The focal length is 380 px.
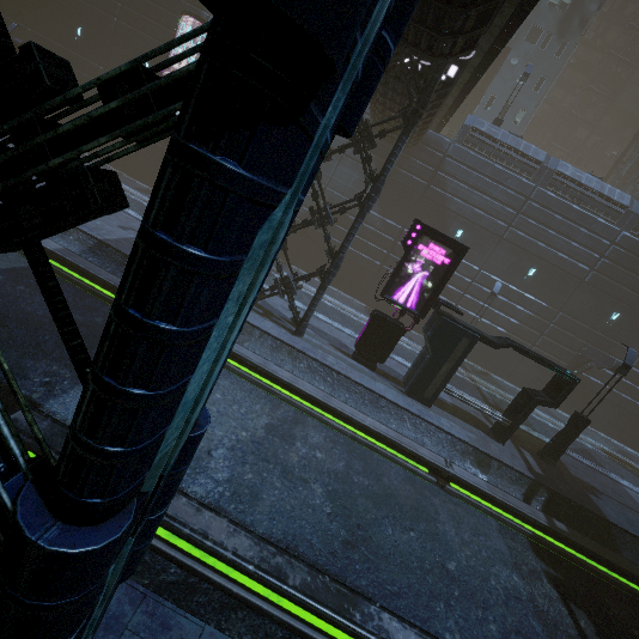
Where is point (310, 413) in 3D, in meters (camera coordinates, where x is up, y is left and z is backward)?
(-3.09, 0.32, -12.54)

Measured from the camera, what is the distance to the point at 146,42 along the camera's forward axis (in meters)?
26.0

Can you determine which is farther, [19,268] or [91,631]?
[19,268]

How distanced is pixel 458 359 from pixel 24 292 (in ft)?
48.3

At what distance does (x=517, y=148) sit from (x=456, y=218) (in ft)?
17.8

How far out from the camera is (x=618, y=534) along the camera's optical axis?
14293mm

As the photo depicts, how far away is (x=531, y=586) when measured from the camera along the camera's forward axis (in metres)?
10.4

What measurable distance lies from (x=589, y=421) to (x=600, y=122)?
6142cm

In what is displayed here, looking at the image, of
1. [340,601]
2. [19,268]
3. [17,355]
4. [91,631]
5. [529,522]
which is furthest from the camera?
[529,522]

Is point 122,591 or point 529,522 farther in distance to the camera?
point 529,522

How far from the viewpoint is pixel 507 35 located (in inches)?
497

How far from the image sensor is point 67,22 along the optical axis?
2648 centimetres

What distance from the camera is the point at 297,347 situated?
14355mm

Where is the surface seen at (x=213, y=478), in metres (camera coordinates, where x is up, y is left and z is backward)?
(-3.48, 2.33, -8.22)

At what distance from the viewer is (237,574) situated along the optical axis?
6.32m

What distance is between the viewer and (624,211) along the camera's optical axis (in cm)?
2539

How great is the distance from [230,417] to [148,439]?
954cm

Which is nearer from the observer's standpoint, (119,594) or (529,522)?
(119,594)

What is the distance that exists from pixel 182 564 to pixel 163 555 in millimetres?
347

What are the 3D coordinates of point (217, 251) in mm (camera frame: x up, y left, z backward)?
(196, 299, -1099)

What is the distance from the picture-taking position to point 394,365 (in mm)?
18372

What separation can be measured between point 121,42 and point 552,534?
1438 inches

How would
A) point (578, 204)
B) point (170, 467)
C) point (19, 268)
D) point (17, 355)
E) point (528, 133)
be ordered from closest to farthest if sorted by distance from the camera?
1. point (170, 467)
2. point (17, 355)
3. point (19, 268)
4. point (578, 204)
5. point (528, 133)
